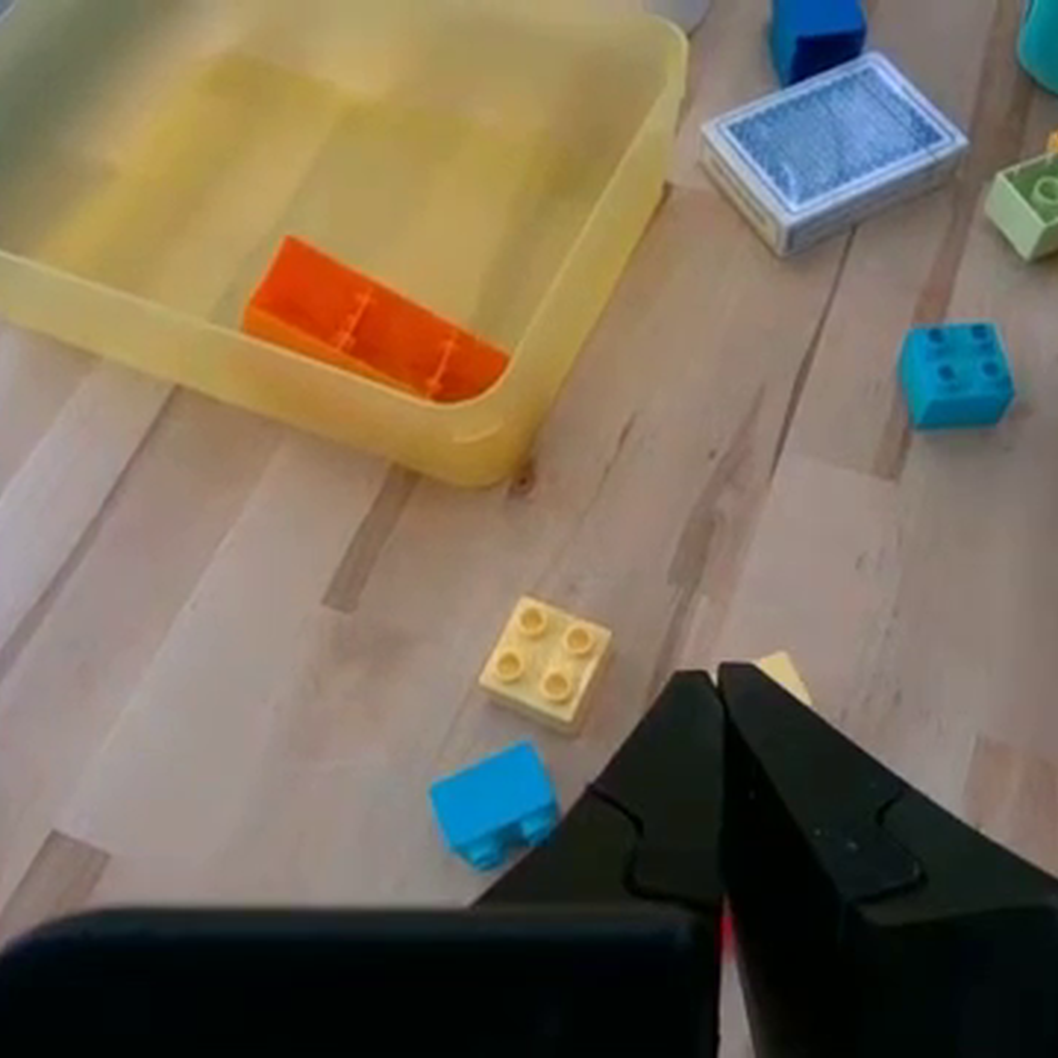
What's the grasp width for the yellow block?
33 mm
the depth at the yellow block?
295 mm
